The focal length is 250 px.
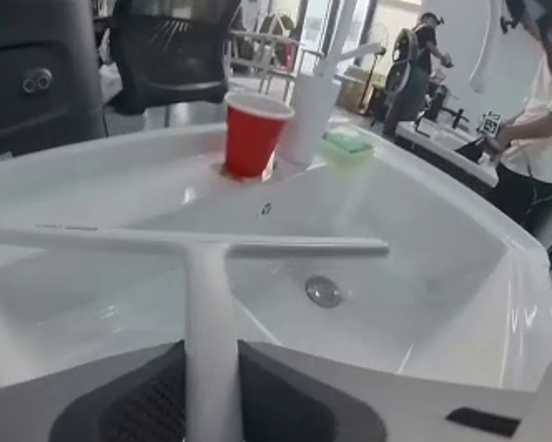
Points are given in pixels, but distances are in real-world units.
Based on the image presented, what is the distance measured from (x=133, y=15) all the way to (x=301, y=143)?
614mm

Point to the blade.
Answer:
(182, 240)

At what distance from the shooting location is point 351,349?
324mm

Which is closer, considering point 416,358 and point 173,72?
point 416,358

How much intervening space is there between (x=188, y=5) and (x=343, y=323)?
0.90 metres

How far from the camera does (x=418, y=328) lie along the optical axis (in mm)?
373

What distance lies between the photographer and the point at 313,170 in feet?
1.14

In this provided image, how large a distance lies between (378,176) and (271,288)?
0.28 meters

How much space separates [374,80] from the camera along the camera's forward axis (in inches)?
158.85

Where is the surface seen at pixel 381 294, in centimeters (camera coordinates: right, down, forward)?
(17.7, 12.0, 41.3)

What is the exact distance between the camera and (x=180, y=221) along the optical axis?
0.701ft

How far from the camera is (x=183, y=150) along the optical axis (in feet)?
0.85

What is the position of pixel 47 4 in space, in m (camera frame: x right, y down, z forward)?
(-0.301, -0.321, 0.190)

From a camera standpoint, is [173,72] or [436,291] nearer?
[436,291]

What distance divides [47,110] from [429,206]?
25.87 inches

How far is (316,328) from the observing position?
1.113ft

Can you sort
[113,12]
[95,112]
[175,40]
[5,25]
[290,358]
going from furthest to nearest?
[175,40]
[113,12]
[95,112]
[5,25]
[290,358]

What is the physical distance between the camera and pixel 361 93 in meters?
3.92
